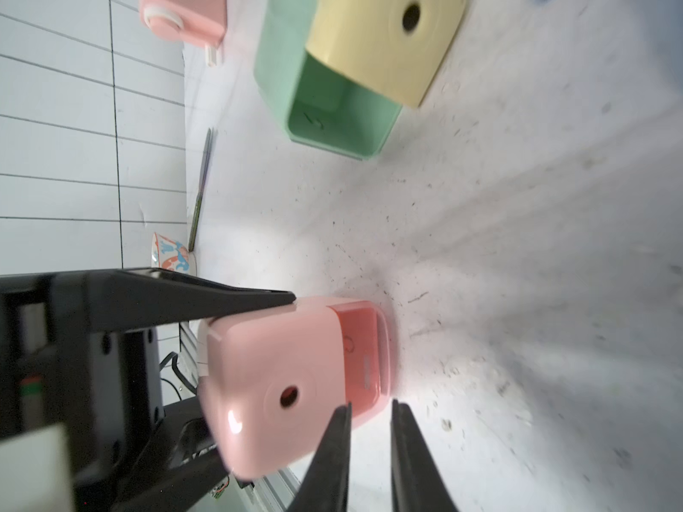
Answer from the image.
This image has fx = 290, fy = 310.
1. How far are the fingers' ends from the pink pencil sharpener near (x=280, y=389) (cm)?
4.1 cm
